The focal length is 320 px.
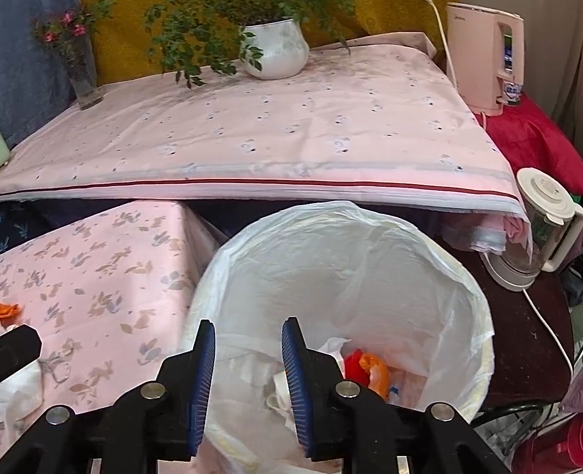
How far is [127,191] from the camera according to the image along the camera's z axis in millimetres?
425

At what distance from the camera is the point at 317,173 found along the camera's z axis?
354mm

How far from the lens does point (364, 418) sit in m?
0.07

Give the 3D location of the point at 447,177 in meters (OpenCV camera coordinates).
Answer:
(0.174, -0.066, 0.318)

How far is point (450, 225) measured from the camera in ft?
1.51

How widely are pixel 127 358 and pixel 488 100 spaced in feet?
2.55

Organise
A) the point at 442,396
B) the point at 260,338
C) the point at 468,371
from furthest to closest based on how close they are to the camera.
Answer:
the point at 260,338
the point at 442,396
the point at 468,371

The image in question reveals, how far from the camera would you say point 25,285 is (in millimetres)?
325

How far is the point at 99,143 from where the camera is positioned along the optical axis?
0.57m

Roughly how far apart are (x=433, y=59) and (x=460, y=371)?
801 millimetres

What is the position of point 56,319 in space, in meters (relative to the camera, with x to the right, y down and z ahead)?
(-0.262, 0.093, 0.278)

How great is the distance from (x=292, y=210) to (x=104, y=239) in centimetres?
25.9

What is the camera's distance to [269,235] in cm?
30.8

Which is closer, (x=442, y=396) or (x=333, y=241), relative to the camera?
(x=442, y=396)

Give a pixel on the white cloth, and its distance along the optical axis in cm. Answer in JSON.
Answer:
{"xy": [14, 384], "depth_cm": 18.6}

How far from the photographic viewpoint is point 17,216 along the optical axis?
0.64 meters

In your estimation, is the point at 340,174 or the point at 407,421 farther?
the point at 340,174

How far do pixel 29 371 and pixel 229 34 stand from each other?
748 mm
